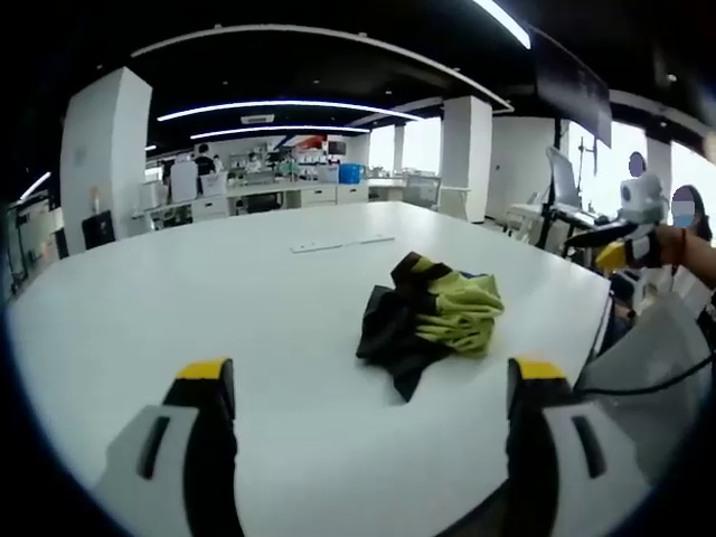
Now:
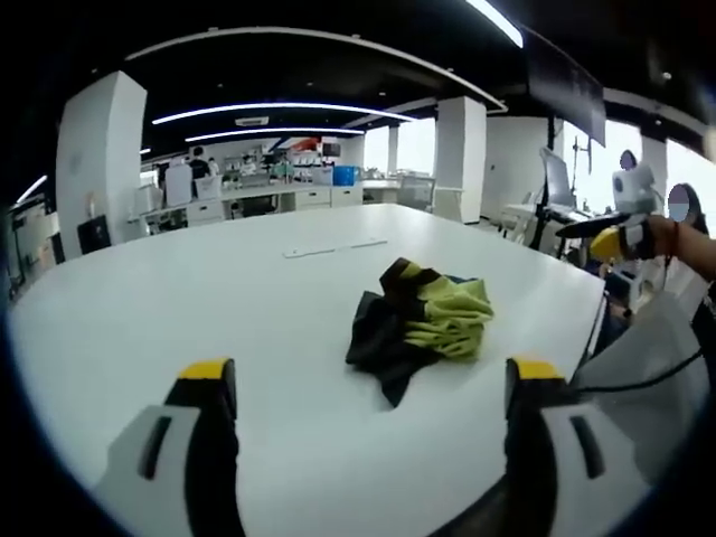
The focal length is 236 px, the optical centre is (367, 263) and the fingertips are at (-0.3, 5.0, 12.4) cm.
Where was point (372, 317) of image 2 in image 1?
[383, 310]
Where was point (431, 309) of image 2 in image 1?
[442, 303]
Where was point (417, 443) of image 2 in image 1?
[428, 438]
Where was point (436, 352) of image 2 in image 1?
[447, 347]
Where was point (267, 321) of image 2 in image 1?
[274, 316]
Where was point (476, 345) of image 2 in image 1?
[486, 339]
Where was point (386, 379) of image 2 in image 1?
[398, 373]
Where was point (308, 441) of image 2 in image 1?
[316, 436]
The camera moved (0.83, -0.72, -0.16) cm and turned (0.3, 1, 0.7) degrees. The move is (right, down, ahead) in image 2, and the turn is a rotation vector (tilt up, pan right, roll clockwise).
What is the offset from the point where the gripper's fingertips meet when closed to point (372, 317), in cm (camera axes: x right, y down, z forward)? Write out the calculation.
In image 1: (383, 310)
Lens distortion: small
Corrected for the turn = (383, 310) rotated by (-0.3, -1, -0.7) degrees = (379, 311)
Parallax in x = 379 − 372 = 7 px, too small to triangulate
Depth ≈ 27.3 cm
Right of the camera ≈ 0.6 cm
Down from the camera ≈ 6.4 cm
From the fingertips = (right, down, depth) − fingertips = (0.6, 6.4, 27.3) − (-0.3, 5.0, 12.4) = (0.9, 1.4, 14.9) cm
Between the fingers? no
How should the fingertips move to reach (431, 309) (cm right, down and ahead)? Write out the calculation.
In image 1: (442, 303)
Lens distortion: small
Corrected for the turn = (442, 303) rotated by (-0.3, -1, -0.7) degrees = (438, 303)
Parallax in x = 438 − 431 = 7 px, too small to triangulate
Depth ≈ 26.5 cm
Right of the camera ≈ 7.4 cm
Down from the camera ≈ 5.3 cm
From the fingertips = (right, down, depth) − fingertips = (7.4, 5.3, 26.5) − (-0.3, 5.0, 12.4) = (7.7, 0.3, 14.1) cm
Between the fingers? no
